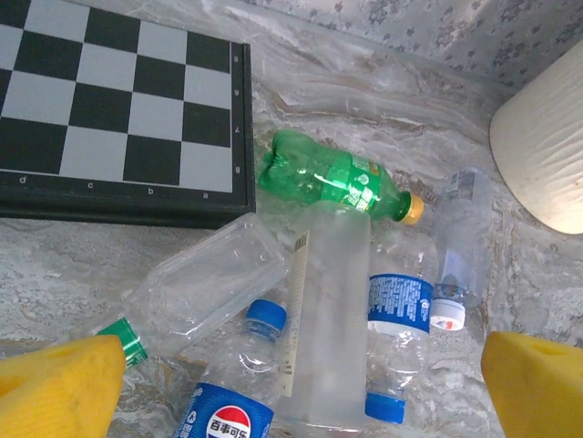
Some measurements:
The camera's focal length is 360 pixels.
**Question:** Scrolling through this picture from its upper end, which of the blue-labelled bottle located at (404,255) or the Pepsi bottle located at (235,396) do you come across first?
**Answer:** The blue-labelled bottle.

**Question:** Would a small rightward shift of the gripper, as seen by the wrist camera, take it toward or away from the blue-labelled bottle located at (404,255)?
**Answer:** Toward.

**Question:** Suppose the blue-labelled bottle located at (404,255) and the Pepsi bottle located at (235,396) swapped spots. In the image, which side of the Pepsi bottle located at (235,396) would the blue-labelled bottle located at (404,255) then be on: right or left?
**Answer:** Left.

